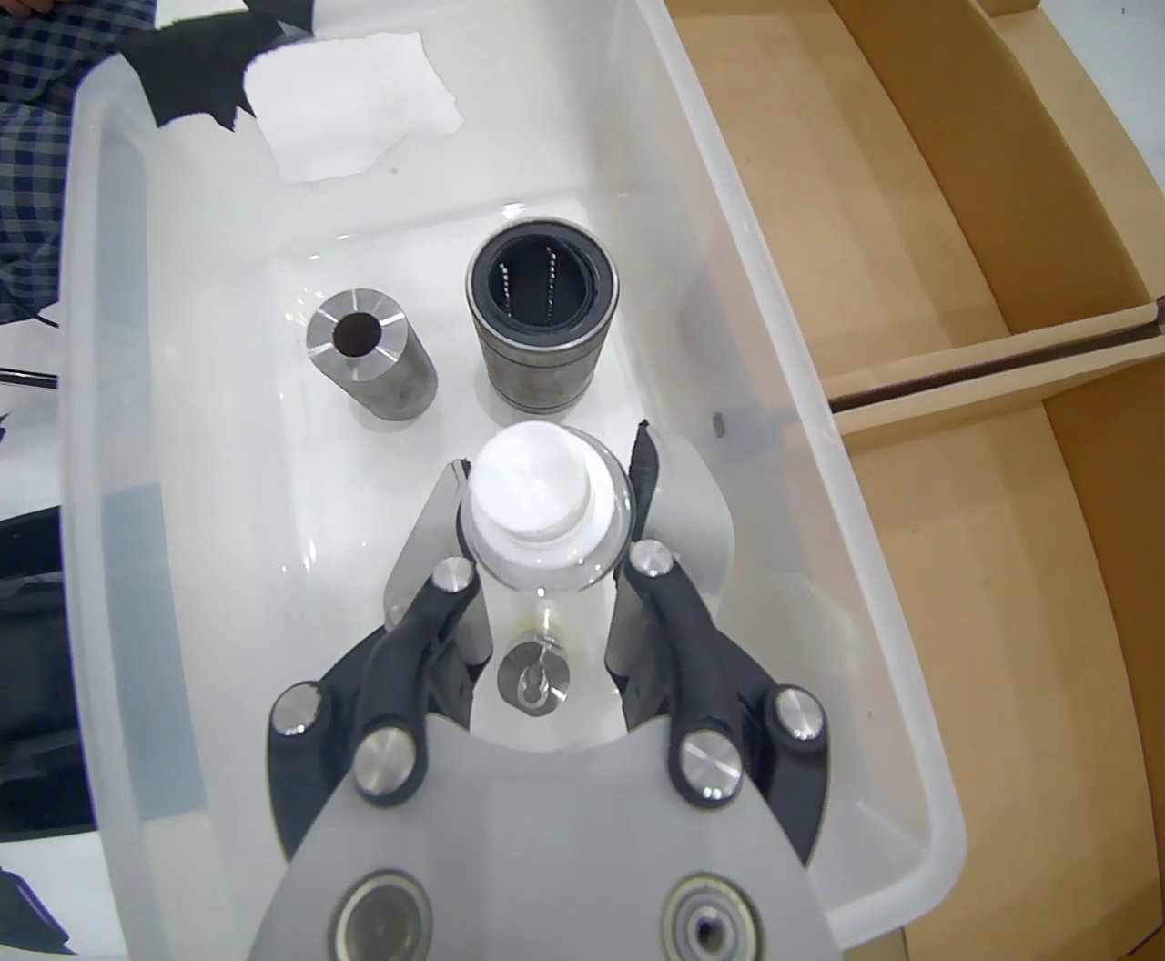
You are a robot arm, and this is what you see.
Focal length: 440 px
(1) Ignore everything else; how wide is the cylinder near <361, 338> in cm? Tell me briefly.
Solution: About 3.5cm.
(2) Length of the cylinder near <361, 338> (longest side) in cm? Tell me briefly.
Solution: close to 5.7cm
